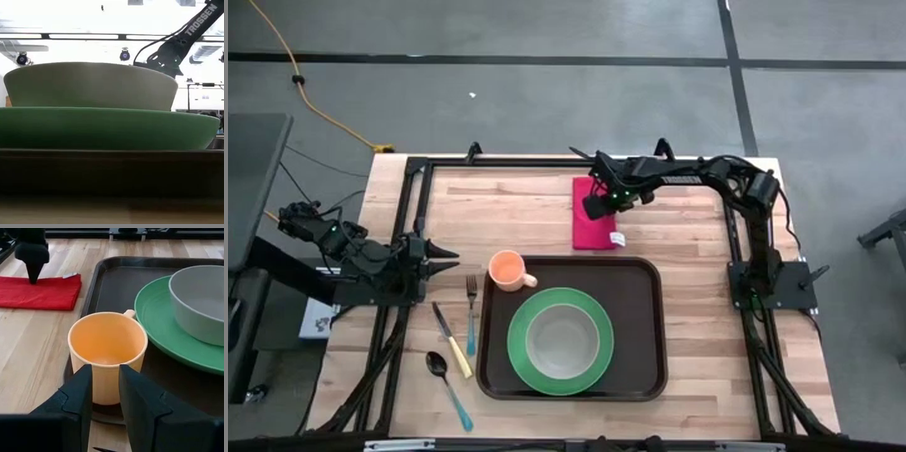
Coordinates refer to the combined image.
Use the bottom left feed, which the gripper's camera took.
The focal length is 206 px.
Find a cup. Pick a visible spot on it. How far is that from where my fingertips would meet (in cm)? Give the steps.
Where the fingertips would meet: pixel (108, 375), depth ≈ 11.0 cm
Cup: pixel (106, 349), depth ≈ 28.4 cm
Ahead = object depth − fingertip depth = 28.4 − 11.0 = 17.4 cm
Right of the fingertips ≈ 1.3 cm
Down from the fingertips ≈ -0.6 cm
Distance = √(ahead² + right² + down²) = √(17.4² + 1.3² + (-0.6)²) = 17.5 cm
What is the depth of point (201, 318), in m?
0.273
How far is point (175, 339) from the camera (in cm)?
33.0
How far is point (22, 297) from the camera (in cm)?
44.7
